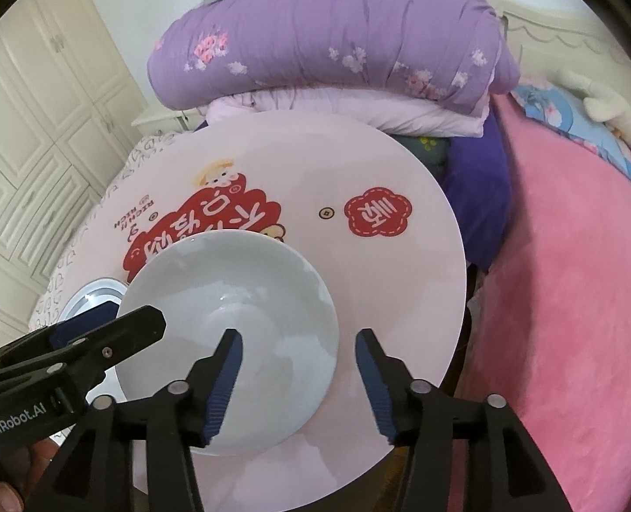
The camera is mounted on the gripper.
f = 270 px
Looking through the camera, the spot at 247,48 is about 46.5 cm away.
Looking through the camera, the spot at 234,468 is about 16.9 cm away.
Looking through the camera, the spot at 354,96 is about 59.3 cm away.
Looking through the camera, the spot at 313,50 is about 44.0 cm away.
